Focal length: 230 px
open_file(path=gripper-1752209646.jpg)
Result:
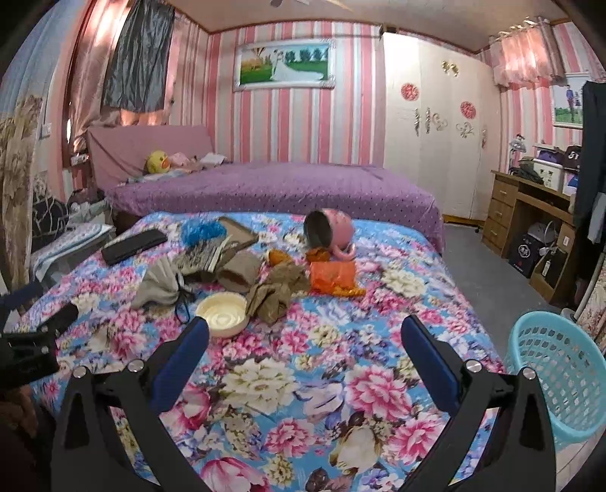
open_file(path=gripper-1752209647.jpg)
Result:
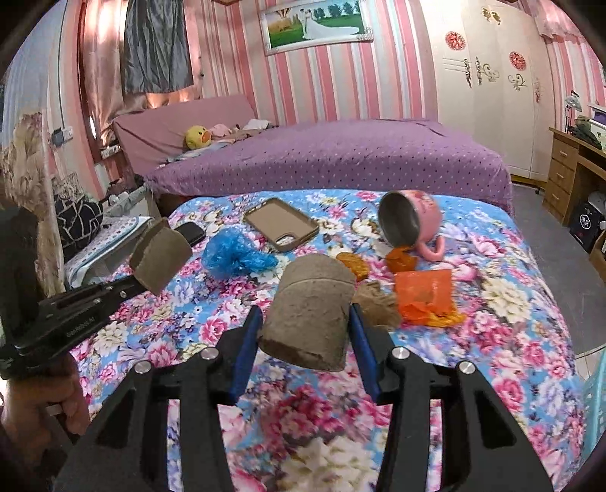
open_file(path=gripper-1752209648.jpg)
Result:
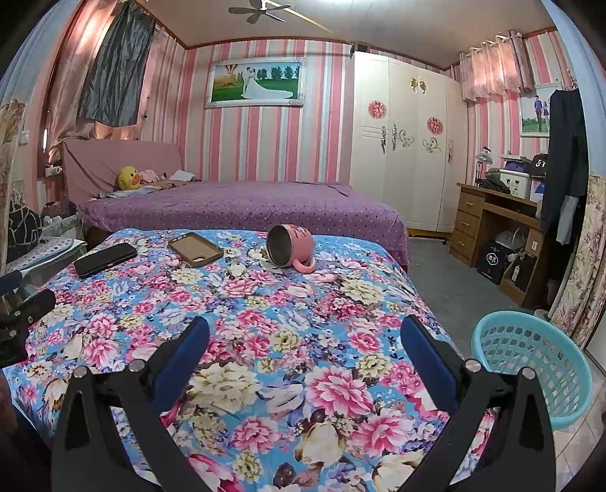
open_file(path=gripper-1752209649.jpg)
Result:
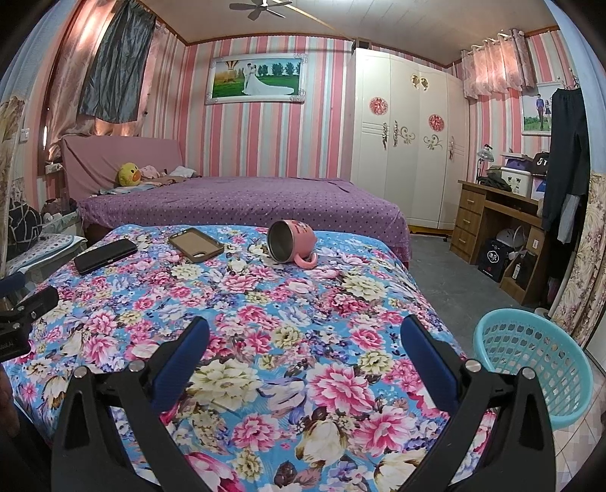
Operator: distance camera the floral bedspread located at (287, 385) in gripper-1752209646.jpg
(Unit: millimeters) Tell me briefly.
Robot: Approximately 179 millimetres.
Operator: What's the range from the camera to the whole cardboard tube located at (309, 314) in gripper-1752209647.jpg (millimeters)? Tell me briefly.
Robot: The whole cardboard tube located at (309, 314) in gripper-1752209647.jpg sits about 109 millimetres away.
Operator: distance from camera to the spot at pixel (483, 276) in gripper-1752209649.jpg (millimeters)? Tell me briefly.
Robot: I'd estimate 1541 millimetres.
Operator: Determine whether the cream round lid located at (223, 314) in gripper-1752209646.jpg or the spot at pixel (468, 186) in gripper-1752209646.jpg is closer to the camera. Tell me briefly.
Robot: The cream round lid located at (223, 314) in gripper-1752209646.jpg is closest.
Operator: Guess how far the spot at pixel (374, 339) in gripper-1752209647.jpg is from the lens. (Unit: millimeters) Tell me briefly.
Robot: Looks like 86 millimetres.
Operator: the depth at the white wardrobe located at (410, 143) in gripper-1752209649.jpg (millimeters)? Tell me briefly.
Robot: The white wardrobe located at (410, 143) in gripper-1752209649.jpg sits about 2246 millimetres away.
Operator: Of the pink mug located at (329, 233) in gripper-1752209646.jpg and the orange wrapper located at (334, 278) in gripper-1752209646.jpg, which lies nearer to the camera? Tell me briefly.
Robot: The orange wrapper is in front.
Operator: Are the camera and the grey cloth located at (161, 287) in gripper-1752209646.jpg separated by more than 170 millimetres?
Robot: yes
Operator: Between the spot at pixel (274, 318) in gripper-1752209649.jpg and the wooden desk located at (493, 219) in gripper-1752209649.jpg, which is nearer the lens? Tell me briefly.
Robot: The spot at pixel (274, 318) in gripper-1752209649.jpg is in front.
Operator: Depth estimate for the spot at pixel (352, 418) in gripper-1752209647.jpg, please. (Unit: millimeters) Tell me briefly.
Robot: Roughly 140 millimetres.
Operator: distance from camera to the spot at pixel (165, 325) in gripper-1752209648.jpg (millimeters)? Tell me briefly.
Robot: The spot at pixel (165, 325) in gripper-1752209648.jpg sits about 243 millimetres away.
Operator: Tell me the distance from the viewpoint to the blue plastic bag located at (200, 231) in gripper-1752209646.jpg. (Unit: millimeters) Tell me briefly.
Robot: The blue plastic bag located at (200, 231) in gripper-1752209646.jpg sits about 381 millimetres away.
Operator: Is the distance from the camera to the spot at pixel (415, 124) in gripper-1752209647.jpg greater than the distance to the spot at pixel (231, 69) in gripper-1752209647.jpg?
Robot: no
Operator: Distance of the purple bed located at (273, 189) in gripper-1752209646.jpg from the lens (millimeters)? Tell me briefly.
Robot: The depth is 1111 millimetres.
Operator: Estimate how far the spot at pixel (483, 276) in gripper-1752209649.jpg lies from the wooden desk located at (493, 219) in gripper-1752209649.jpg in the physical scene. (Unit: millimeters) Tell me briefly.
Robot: My estimate is 538 millimetres.
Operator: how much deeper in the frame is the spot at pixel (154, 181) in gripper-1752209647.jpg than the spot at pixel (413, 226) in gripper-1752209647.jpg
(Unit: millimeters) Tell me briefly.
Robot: The gap is 989 millimetres.
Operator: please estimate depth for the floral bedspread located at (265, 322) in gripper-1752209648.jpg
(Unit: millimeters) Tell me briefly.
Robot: That's 276 millimetres.
